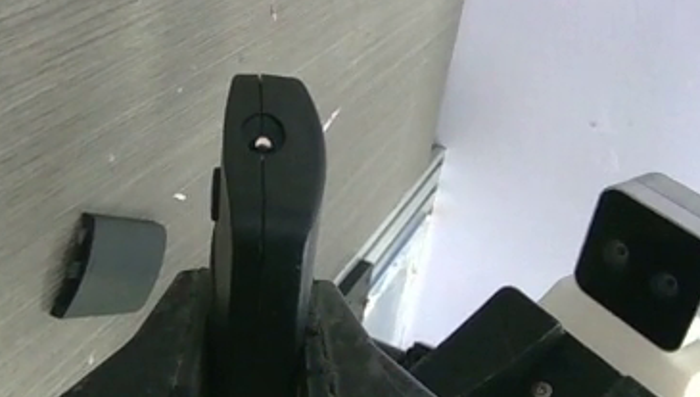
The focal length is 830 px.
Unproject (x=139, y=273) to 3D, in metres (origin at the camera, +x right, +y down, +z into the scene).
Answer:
(-0.083, 0.029, 0.318)

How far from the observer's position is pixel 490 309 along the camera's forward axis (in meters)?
0.26

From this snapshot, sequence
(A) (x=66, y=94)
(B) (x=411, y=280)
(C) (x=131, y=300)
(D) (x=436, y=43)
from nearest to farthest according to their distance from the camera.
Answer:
(A) (x=66, y=94) < (C) (x=131, y=300) < (D) (x=436, y=43) < (B) (x=411, y=280)

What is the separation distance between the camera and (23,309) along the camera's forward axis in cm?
26.9

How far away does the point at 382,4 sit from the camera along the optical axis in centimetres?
52.1

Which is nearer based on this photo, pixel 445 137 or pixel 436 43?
pixel 436 43

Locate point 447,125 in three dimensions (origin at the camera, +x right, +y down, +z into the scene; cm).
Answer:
(9.3, -7.2, 82.3)

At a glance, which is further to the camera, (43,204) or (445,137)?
(445,137)

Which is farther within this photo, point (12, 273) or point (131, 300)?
point (131, 300)

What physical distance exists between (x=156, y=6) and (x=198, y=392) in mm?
219

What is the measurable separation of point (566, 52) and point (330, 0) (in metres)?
0.37

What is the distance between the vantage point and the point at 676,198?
0.27 metres

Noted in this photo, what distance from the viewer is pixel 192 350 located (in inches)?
3.98

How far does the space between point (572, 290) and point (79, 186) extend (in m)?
0.17

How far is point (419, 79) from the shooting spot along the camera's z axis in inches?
26.11

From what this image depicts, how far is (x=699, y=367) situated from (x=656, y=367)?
0.01 meters

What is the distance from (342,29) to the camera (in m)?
0.47

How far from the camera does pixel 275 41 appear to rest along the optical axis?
0.39m

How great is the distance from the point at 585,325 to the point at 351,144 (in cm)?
29.8

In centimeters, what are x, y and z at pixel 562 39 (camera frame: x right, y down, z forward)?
(18.4, -14.0, 74.5)

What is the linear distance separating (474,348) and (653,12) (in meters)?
0.54

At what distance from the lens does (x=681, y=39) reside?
2.337 ft

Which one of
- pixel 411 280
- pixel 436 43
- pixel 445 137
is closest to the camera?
pixel 436 43
